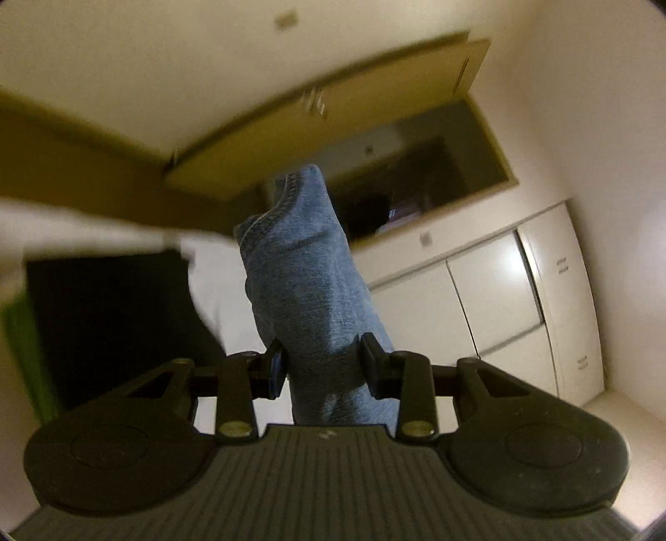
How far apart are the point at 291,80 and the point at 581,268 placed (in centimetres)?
271.0

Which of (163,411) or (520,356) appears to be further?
(520,356)

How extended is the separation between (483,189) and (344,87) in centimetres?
148.6

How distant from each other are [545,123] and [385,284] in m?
2.008

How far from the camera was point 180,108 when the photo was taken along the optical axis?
1167mm

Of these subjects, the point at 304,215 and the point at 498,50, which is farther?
the point at 498,50

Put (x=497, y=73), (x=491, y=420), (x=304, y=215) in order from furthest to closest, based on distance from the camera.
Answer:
(x=497, y=73), (x=304, y=215), (x=491, y=420)

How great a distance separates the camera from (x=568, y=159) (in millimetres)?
1837

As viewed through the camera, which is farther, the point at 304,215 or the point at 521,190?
the point at 521,190

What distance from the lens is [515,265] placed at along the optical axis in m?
2.270

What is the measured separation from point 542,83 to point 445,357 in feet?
8.081

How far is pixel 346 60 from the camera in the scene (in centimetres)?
131.6

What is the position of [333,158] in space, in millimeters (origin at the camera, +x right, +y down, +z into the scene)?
(38, -1039, 2685)

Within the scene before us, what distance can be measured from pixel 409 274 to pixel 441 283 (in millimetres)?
280

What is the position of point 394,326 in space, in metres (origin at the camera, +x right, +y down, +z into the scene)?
(0.544, 0.451, 2.541)

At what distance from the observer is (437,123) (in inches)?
95.00

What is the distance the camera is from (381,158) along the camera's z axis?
8.638 ft

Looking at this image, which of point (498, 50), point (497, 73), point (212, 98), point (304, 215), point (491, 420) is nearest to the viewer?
point (491, 420)

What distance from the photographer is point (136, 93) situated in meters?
0.932

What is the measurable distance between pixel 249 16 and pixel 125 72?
509 millimetres

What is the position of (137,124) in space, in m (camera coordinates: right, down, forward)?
(-0.887, -0.686, 1.115)

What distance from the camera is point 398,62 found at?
1429 mm

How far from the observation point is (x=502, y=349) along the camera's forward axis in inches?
93.57
